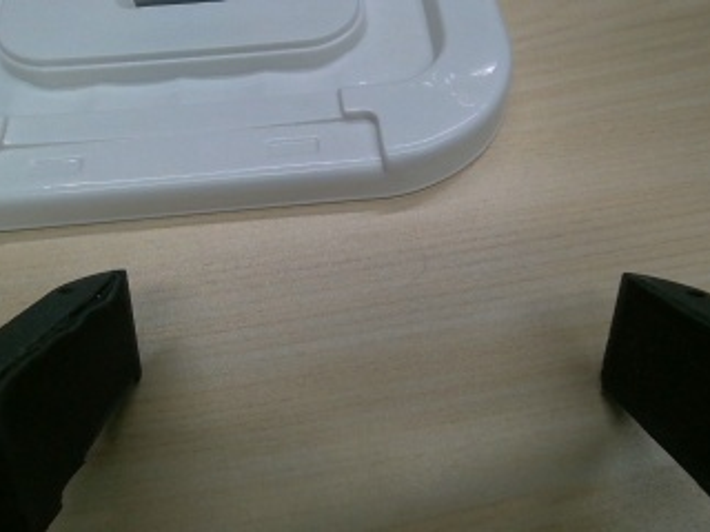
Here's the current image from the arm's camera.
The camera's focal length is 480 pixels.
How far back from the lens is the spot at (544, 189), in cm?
Estimated at 12.4 centimetres.

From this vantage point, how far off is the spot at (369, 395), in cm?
That's 10.0 centimetres.

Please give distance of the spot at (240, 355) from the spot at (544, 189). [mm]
I'd say 84 millimetres.

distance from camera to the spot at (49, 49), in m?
0.121 metres from the camera.

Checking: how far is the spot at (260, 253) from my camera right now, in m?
Its depth is about 0.112 metres.

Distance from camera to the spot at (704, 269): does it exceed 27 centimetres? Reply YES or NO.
NO

